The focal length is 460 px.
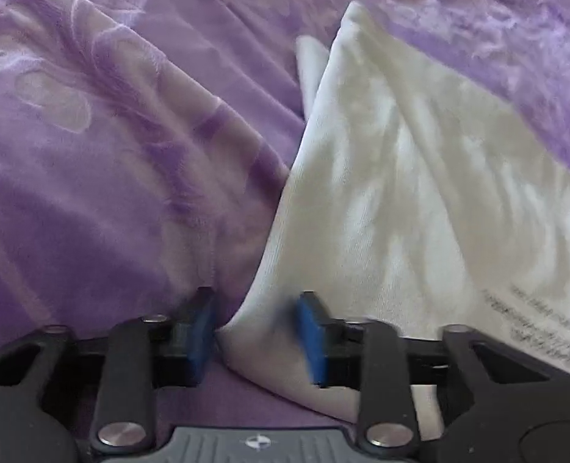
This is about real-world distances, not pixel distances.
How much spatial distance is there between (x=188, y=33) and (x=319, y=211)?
0.114 metres

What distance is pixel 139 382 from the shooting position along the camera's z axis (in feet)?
0.248

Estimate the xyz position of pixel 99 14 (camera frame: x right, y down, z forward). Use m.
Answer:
(-0.073, -0.085, 0.153)

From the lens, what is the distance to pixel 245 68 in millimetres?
230

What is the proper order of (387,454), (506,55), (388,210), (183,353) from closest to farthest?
(387,454) < (183,353) < (388,210) < (506,55)

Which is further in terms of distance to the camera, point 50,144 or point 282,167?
point 282,167

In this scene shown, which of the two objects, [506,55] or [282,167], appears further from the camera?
[506,55]

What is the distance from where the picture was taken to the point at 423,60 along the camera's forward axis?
1.150ft

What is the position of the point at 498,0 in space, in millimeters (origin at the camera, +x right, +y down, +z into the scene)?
(366, -376, 628)

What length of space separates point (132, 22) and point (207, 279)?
121 millimetres

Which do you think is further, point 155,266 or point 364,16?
point 364,16

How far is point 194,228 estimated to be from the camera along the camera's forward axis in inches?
5.71

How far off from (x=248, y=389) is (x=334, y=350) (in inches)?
1.72

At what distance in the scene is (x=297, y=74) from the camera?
0.258 m

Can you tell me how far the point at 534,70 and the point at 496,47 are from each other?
9.3cm

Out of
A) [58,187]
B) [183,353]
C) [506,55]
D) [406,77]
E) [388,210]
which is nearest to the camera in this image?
[183,353]

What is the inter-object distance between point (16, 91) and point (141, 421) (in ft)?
0.371

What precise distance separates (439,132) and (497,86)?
0.160 meters

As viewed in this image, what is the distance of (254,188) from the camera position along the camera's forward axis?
0.554ft

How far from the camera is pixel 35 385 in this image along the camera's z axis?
68mm

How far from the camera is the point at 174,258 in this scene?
5.30 inches

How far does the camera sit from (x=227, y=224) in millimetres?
155

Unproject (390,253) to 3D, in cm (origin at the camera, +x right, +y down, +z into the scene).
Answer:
(4.0, 0.9, 16.7)
